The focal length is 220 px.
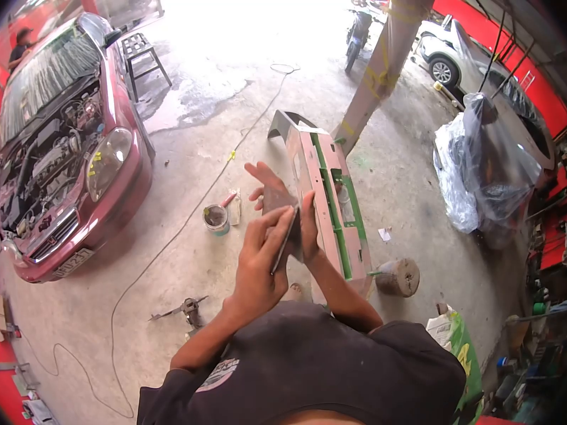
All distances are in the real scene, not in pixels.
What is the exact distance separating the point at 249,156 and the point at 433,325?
1916 millimetres

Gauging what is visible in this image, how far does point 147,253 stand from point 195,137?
3.724ft

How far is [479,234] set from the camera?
249.2 centimetres

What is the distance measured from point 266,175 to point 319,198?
68.9cm

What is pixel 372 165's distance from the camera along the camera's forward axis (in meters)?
2.134

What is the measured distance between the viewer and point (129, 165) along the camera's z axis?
3.482 ft

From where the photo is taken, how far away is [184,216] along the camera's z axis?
5.296 ft

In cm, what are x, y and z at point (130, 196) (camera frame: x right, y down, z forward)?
(-96.8, -11.0, 114.2)

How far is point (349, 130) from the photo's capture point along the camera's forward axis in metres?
1.159

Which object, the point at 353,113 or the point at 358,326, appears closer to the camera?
the point at 358,326

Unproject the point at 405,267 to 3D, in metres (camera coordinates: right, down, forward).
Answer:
(0.905, 0.395, 1.397)

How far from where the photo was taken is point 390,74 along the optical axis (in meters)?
0.741

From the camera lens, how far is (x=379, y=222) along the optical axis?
6.013 feet

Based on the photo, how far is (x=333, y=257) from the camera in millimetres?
894

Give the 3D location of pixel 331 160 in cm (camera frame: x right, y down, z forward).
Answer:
(25.6, -27.2, 111.6)

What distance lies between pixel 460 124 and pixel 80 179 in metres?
4.664

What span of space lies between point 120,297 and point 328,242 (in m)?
1.607

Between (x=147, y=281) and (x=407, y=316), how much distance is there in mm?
2129

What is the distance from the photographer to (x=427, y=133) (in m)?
2.898
